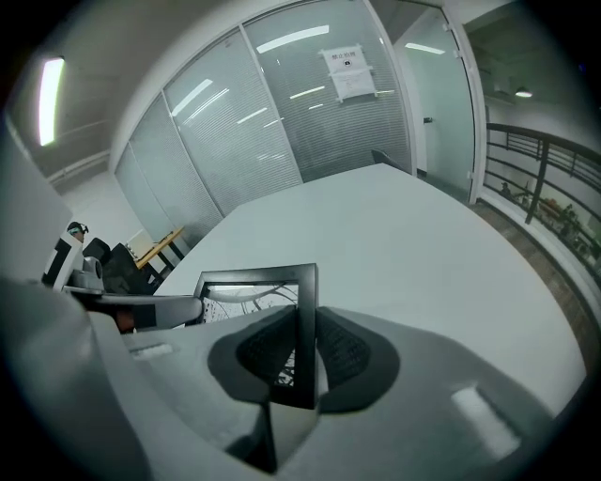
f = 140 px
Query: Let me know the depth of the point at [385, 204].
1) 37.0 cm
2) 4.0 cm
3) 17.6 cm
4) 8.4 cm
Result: 1) 37.0 cm
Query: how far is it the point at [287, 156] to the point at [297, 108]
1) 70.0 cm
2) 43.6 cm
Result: 2) 43.6 cm
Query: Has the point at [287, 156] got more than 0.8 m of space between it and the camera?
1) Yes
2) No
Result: 1) Yes
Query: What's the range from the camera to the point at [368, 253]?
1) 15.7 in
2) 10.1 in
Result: 2) 10.1 in
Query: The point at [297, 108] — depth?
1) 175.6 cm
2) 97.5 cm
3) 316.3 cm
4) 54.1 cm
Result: 2) 97.5 cm
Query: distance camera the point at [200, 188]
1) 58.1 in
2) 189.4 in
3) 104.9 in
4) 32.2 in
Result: 1) 58.1 in
